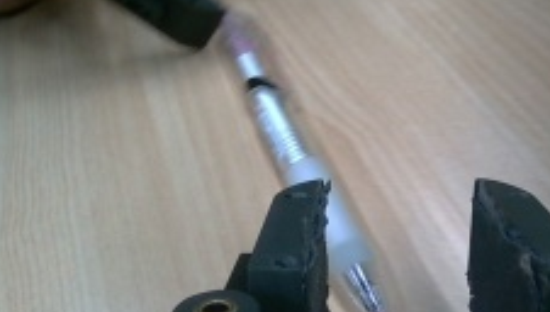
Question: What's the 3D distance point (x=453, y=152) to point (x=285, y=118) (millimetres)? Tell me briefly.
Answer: Straight-line distance, point (x=453, y=152) to point (x=285, y=118): 56 millimeters.

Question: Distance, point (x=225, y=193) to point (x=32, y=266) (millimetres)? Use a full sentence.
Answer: Between point (x=225, y=193) and point (x=32, y=266), the distance is 61 millimeters.

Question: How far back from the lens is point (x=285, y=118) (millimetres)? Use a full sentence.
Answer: The range from the camera to point (x=285, y=118) is 178 millimeters.

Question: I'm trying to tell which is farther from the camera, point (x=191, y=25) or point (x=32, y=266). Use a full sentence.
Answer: Looking at point (x=191, y=25) and point (x=32, y=266), the one further back is point (x=191, y=25).

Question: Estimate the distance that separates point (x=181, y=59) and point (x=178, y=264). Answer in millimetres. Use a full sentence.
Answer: Point (x=181, y=59) and point (x=178, y=264) are 93 millimeters apart.

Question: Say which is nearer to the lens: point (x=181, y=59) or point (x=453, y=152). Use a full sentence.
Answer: Between point (x=453, y=152) and point (x=181, y=59), the nearer to the camera turns out to be point (x=453, y=152).

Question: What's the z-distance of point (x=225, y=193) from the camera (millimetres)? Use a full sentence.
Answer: Point (x=225, y=193) is at a depth of 167 millimeters.

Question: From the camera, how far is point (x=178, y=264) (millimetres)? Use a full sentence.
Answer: In camera coordinates, point (x=178, y=264) has a depth of 154 millimeters.

